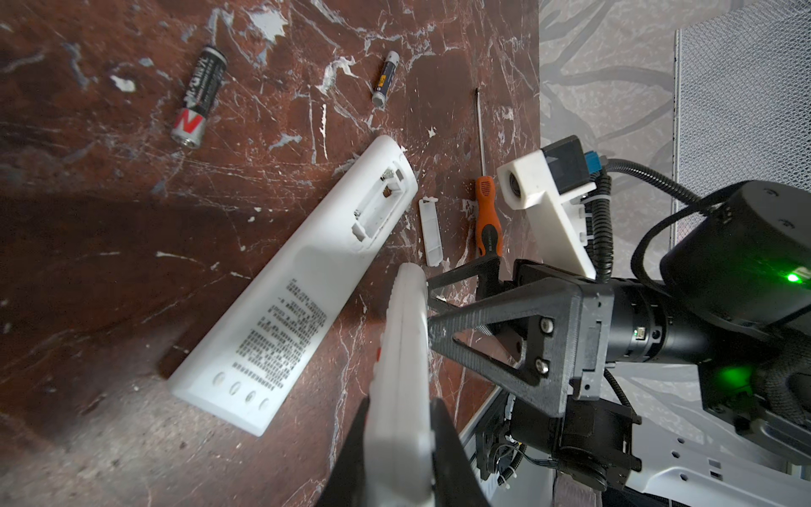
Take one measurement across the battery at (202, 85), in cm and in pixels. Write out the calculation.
Physical size ≈ 4.4 cm
Edge pixels: (183, 145), (215, 48)
Apparent size = √((215 − 183)² + (145 − 48)²) = 102 px
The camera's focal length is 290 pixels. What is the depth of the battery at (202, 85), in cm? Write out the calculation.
Depth = focal length × physical size / apparent size = 290 × 4.4 / 102 = 12.5 cm
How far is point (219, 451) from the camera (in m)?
0.138
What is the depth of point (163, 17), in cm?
11.9
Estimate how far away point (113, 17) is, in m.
0.108
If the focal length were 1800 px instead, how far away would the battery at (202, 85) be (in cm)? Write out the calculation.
Depth = focal length × physical size / apparent size = 1800 × 4.4 / 102 = 77.6 cm
